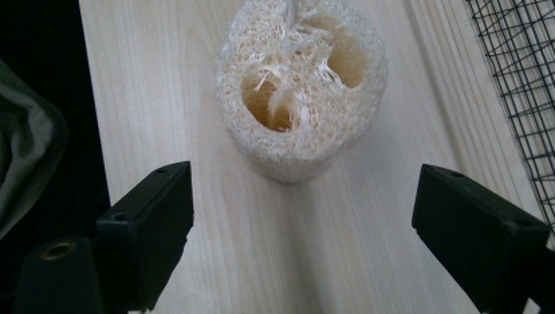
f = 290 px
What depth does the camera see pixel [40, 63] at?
Looks like 28.0 cm.
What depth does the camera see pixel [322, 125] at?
Looks like 10.0 cm.
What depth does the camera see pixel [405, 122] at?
Looks like 17.8 cm.
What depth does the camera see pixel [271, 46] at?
Looks like 9.9 cm.
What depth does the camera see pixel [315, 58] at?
Looks like 10.0 cm.
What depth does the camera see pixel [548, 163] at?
Looks like 17.4 cm.
